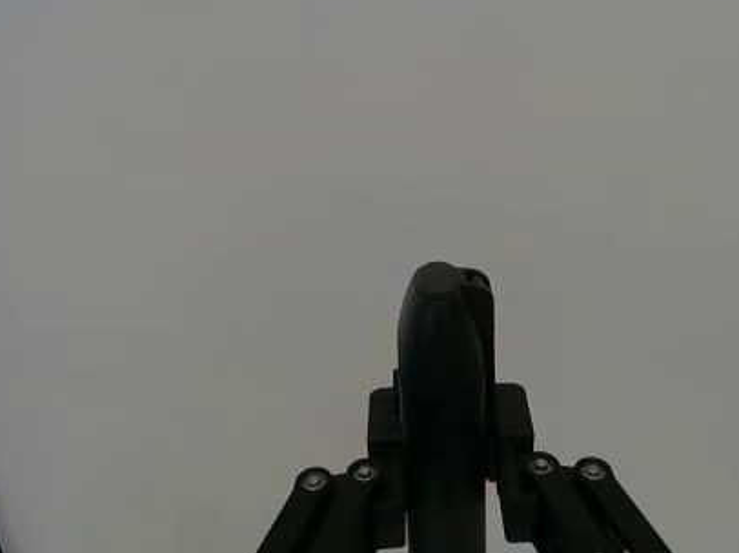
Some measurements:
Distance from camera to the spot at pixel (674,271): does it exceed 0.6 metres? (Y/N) N.
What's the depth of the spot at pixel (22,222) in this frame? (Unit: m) Roughly 0.664 metres from the viewpoint.
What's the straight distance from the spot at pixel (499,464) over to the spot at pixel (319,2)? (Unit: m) roughly 0.410 metres
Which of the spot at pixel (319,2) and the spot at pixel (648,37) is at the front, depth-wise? That's the spot at pixel (648,37).
